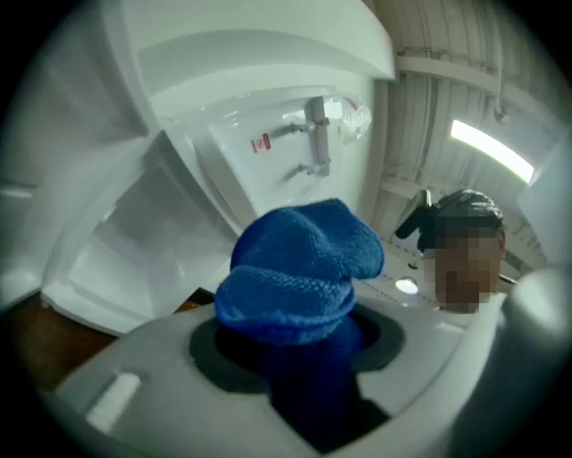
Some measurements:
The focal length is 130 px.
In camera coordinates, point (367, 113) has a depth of 50.7 cm.
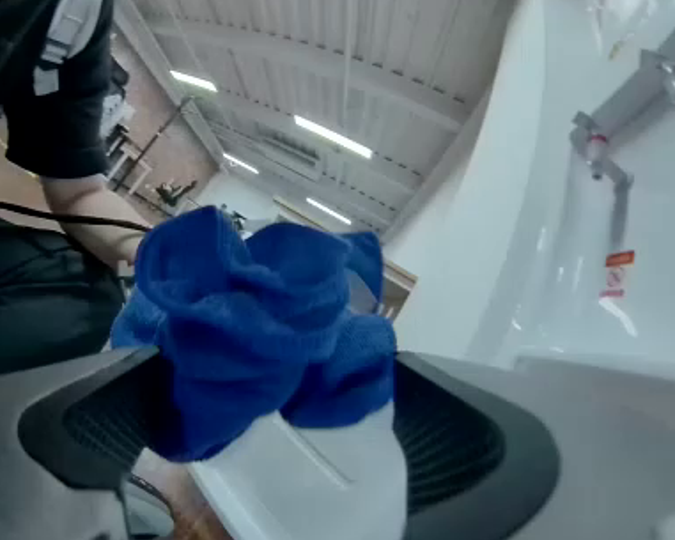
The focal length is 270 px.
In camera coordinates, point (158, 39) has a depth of 276.3 cm.
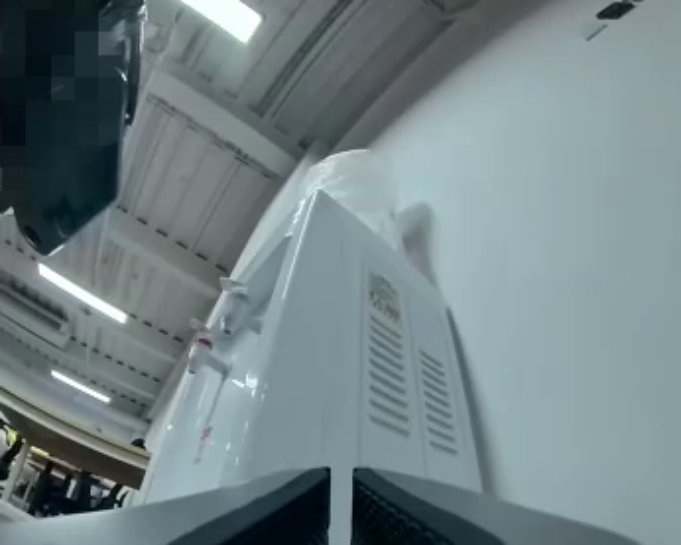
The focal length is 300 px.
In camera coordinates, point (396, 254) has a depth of 43.3 cm.
